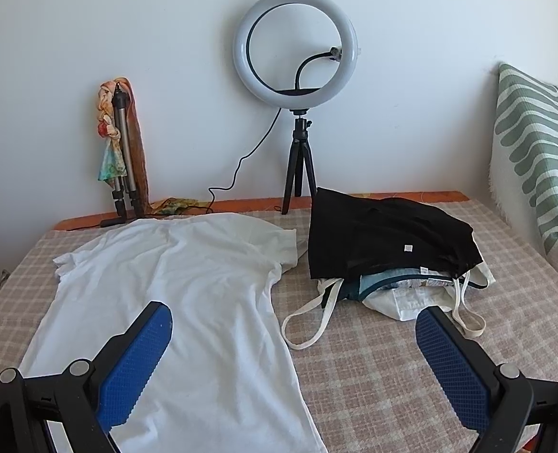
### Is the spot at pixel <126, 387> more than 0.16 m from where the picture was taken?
No.

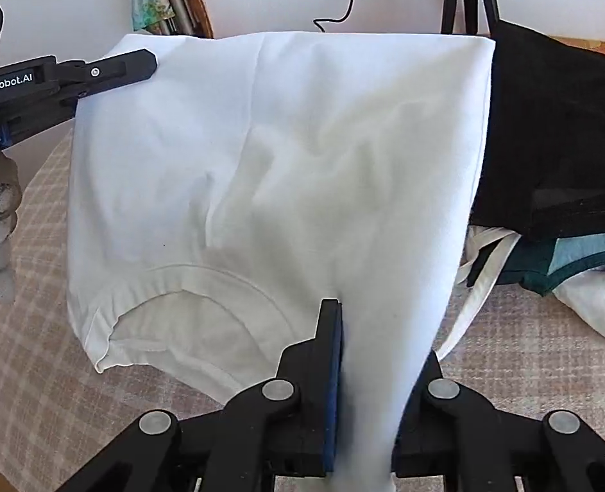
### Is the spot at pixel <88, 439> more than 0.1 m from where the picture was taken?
Yes.

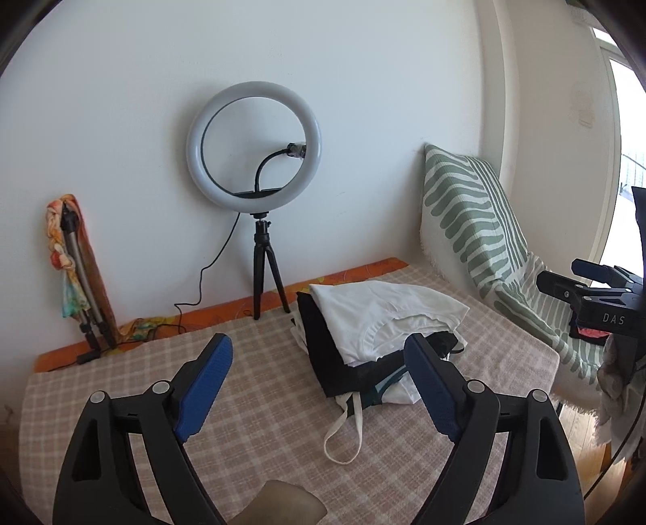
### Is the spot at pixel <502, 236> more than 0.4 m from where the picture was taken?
Yes.

